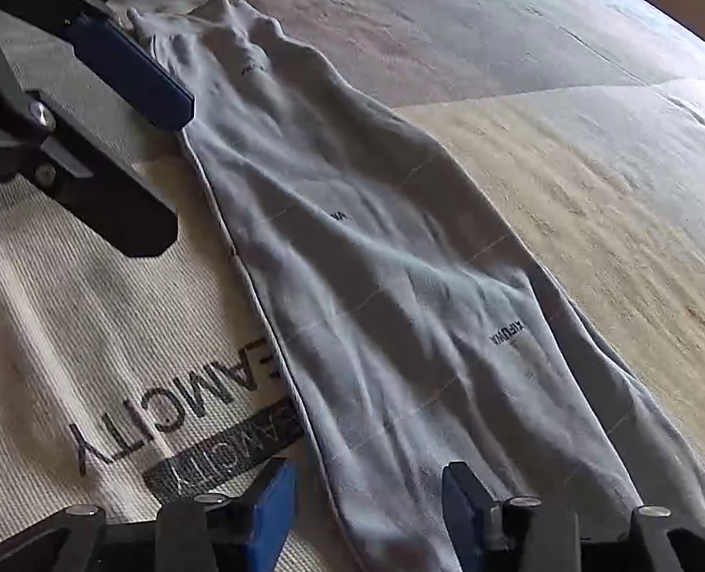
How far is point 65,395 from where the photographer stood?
0.155 meters

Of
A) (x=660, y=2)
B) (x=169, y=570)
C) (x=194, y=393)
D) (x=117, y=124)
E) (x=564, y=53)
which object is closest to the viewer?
(x=169, y=570)

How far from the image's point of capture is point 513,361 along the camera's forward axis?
200mm

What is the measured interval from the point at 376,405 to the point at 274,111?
0.541 feet

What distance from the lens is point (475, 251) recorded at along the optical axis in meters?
0.236

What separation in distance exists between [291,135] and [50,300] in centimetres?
13.9

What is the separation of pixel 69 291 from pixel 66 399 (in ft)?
0.135

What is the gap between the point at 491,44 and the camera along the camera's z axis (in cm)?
43.7

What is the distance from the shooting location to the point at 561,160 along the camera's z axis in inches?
12.79

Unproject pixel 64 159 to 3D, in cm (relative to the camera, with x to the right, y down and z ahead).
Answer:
(-6.7, -3.1, 12.3)

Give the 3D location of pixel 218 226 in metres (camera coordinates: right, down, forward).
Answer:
(-0.050, -0.023, 0.216)

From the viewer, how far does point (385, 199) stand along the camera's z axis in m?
0.249

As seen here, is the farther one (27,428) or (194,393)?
(194,393)

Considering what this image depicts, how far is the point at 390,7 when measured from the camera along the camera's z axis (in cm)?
44.0

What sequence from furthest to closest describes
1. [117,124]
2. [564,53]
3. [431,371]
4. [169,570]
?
[564,53]
[117,124]
[431,371]
[169,570]

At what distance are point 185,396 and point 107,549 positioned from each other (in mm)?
87

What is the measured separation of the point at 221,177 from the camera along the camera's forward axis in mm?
232

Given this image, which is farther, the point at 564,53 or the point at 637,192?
the point at 564,53

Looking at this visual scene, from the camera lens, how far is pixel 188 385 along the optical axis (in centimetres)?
16.9

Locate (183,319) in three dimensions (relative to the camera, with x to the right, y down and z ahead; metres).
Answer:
(-0.055, 0.010, 0.184)

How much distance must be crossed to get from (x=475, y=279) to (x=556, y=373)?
1.90 inches

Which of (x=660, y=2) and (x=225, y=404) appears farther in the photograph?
(x=660, y=2)

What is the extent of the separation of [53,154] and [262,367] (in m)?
0.091
